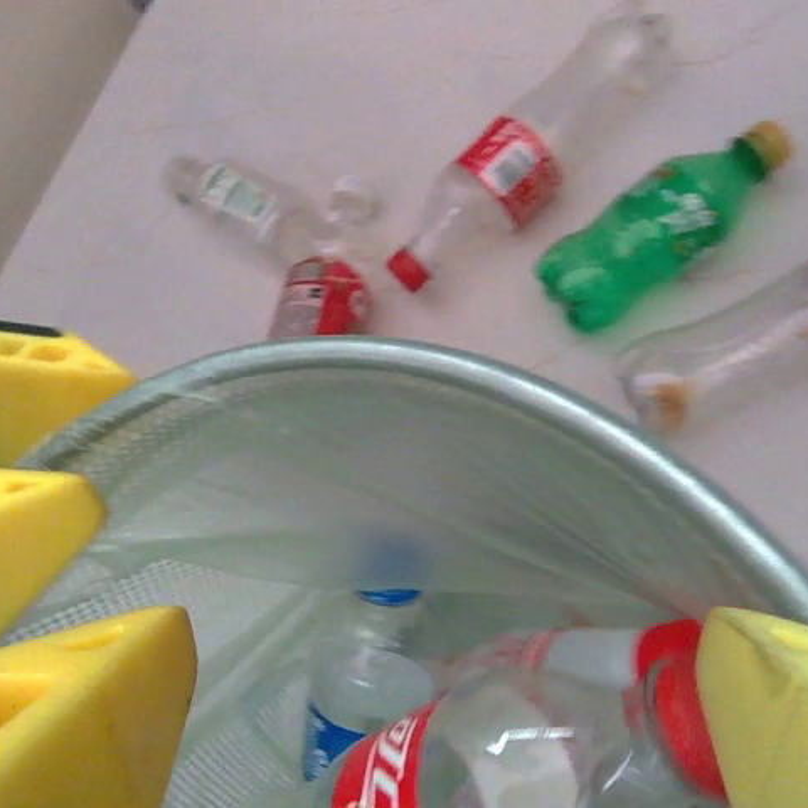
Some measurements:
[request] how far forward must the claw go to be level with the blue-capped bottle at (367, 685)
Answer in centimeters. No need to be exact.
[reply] 12 cm
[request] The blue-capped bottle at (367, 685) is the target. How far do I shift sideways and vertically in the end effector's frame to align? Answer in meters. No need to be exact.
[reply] 0.03 m left / 0.16 m down
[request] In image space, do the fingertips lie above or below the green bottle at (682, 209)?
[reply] below
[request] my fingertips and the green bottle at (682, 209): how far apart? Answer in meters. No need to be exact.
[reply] 0.34 m
